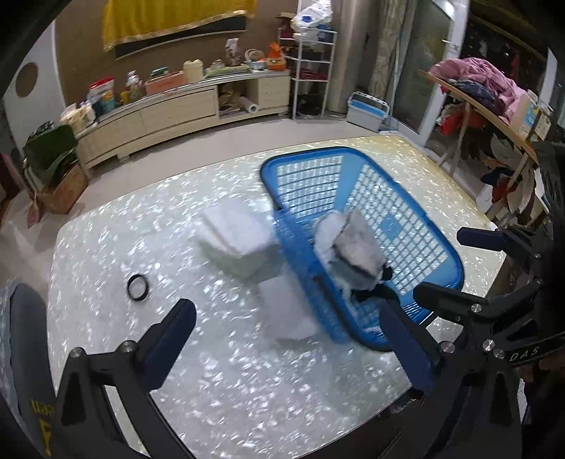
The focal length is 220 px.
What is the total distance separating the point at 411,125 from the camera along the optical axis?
1.669 m

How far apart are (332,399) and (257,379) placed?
10.1 cm

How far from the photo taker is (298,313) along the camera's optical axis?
0.882 feet

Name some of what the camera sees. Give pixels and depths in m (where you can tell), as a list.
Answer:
- black ring (137,288)
- basket (438,247): 0.223 m

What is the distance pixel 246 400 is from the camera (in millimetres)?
212

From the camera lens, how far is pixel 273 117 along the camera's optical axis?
1604mm

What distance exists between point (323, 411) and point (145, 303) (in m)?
0.299

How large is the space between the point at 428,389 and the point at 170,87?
1607 millimetres

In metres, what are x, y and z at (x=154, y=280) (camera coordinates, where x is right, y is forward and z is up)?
(-0.212, 0.297, -0.070)

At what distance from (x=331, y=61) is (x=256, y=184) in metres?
1.601

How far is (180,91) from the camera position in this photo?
3.460 feet

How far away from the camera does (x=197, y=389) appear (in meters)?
0.211

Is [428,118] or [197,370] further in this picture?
[428,118]

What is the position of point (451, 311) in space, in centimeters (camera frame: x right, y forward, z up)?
(9.4, 9.0, -4.2)

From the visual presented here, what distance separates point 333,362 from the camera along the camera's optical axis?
249 millimetres

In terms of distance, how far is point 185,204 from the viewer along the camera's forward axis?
0.396 meters

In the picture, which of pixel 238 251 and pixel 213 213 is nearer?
pixel 238 251

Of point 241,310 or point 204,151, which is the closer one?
point 241,310
